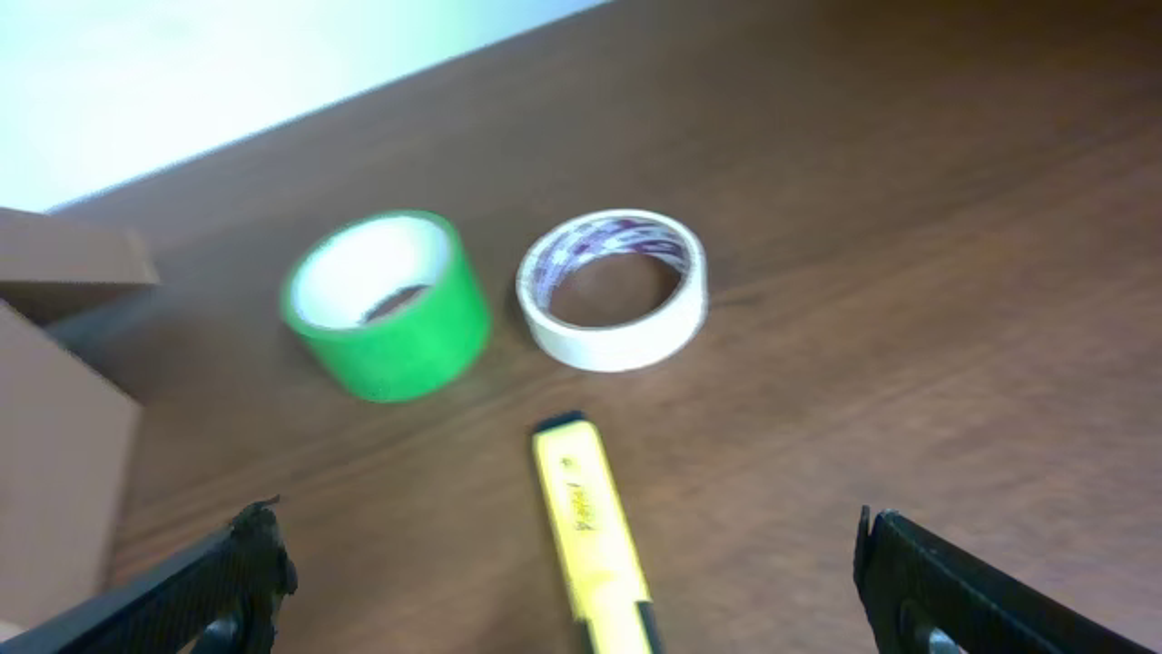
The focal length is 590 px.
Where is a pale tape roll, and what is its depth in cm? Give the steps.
Location: (627, 346)
Edge pixels: (523, 308), (705, 272)
Size in pixels = √((705 − 523)² + (308 − 272)²) = 186 px
Real size ≈ 8.7 cm
Distance from the camera = focal length × real size ÷ size in pixels = 590 × 8.7 ÷ 186 = 27.6 cm
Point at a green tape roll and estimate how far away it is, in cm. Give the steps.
Location: (393, 355)
Edge pixels: (305, 343), (472, 275)
Size in pixels = √((472 − 305)² + (343 − 275)²) = 180 px
Real size ≈ 8.2 cm
Distance from the camera = focal length × real size ÷ size in pixels = 590 × 8.2 ÷ 180 = 26.9 cm
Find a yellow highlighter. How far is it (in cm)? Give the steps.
Location: (610, 602)
Edge pixels: (557, 551), (626, 529)
Size in pixels = √((626 − 557)² + (551 − 529)²) = 72 px
Real size ≈ 2.6 cm
Distance from the camera = focal length × real size ÷ size in pixels = 590 × 2.6 ÷ 72 = 21.3 cm
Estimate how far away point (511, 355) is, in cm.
29.7
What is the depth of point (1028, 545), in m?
0.195
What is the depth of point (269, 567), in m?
0.090
